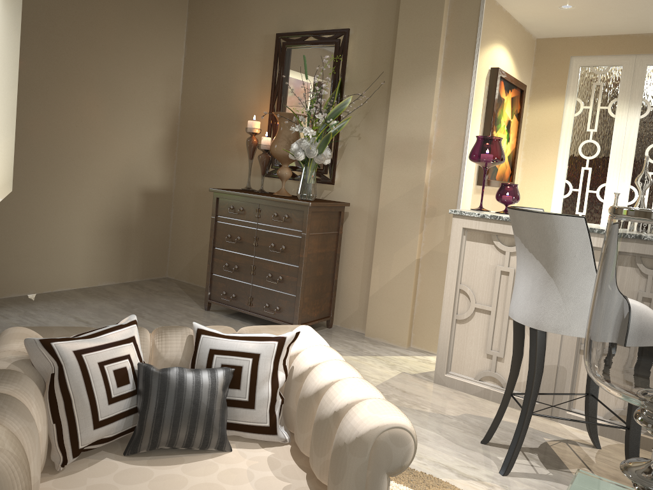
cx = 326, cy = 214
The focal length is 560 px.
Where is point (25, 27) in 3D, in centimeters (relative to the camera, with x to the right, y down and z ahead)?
(-185, -115, 346)

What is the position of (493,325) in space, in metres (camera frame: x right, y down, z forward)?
(0.79, 0.52, 2.67)

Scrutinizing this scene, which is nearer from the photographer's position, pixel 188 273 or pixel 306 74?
pixel 306 74

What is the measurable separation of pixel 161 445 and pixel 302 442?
0.31 metres

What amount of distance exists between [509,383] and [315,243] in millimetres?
1501

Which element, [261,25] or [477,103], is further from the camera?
[261,25]

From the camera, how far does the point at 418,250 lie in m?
3.30

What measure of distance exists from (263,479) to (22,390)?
51cm

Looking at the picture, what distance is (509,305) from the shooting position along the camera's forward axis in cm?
263

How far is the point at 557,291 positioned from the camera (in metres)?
1.91

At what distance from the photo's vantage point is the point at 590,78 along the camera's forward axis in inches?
150

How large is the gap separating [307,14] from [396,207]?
147cm

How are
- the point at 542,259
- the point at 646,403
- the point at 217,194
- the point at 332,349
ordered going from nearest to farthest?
the point at 646,403 < the point at 332,349 < the point at 542,259 < the point at 217,194

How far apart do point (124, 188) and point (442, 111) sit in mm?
2389

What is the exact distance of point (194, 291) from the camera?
166 inches

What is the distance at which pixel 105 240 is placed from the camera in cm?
411

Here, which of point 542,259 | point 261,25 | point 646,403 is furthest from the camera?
point 261,25

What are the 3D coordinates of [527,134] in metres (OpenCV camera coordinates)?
(1.44, -0.57, 4.03)

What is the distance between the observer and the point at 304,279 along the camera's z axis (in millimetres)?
3294

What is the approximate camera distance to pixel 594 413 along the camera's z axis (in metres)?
2.26

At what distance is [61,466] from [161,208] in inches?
138

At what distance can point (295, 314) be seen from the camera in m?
3.30

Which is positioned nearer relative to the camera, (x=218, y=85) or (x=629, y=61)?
(x=629, y=61)
